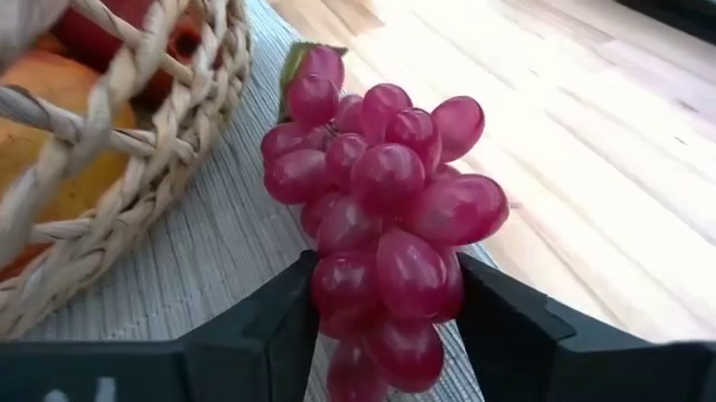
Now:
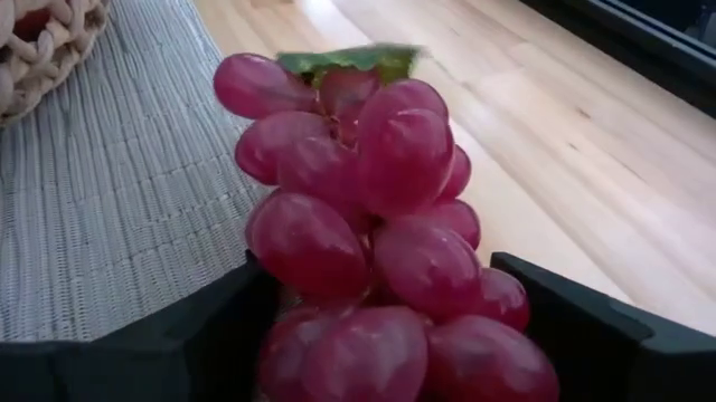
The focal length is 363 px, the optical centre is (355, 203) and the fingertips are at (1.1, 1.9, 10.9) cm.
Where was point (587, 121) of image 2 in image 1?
[694, 114]
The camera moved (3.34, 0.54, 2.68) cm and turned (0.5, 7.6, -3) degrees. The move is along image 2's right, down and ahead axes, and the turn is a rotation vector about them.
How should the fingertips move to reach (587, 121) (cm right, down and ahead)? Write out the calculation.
Same point in image 1: (694, 114)
Lens distortion: small
Corrected for the turn = (694, 114) rotated by (-0.5, -7.6, 3) degrees = (616, 141)
Shift in x = 616 - 587 = 29 px
Pixels from centre = 616 - 355 = 261 px
Depth = (focal length * move right - pixels from centre * move ahead) / shift = (363 * 3.34 - 261 * 2.68) / 29 = (1212.42 - 699.48) / 29 = 512.94 / 29 = 17.7 cm
Right of the camera ≈ 11.5 cm
Down from the camera ≈ -4.1 cm
Offset = (right, down, depth) - fingertips = (11.5, -4.1, 17.7) - (1.1, 1.9, 10.9) = (10.4, -6.0, 6.8) cm
Between the fingers? no
